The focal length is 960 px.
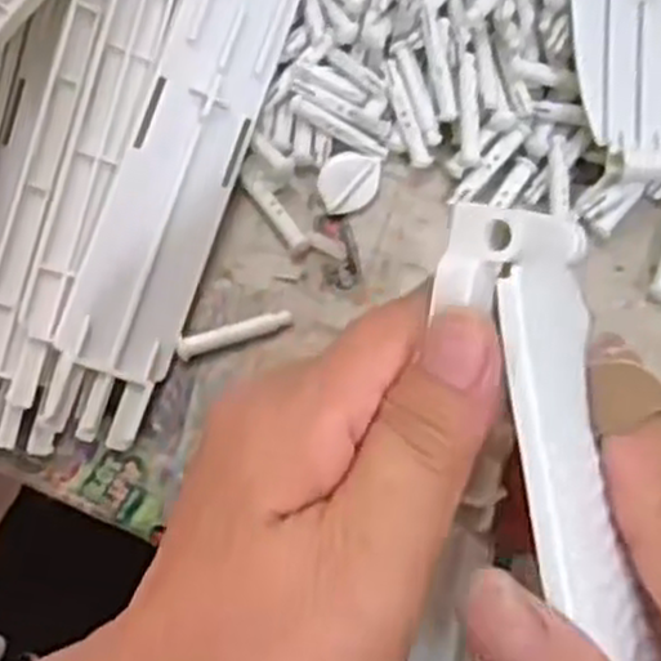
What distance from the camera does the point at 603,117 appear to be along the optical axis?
0.313m

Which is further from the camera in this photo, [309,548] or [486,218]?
[486,218]

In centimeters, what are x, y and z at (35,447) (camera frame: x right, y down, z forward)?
(-9.7, 3.8, 31.8)

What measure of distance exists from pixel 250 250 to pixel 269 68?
65 millimetres

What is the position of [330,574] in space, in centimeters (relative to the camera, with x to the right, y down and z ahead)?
(0.0, 4.2, 17.2)

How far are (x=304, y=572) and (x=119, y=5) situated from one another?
0.722ft

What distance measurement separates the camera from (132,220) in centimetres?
31.3

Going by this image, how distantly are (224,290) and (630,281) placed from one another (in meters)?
0.140

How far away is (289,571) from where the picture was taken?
17.4 centimetres

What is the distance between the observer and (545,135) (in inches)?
13.00

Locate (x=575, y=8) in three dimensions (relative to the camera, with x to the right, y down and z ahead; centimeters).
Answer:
(8.1, -10.7, 30.9)

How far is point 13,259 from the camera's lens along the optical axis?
0.310 metres

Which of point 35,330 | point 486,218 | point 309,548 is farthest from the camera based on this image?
point 35,330

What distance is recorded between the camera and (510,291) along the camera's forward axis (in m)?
0.193

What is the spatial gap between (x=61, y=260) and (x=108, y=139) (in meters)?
0.044

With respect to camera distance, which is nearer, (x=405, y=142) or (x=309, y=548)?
(x=309, y=548)

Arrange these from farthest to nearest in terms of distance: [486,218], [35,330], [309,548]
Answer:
[35,330] → [486,218] → [309,548]

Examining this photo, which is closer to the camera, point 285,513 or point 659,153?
point 285,513

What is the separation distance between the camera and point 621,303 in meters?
0.327

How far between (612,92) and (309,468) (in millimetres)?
194

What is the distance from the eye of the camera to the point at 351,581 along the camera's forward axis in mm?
172

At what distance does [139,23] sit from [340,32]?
0.072 m

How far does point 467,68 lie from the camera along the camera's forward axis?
0.329m
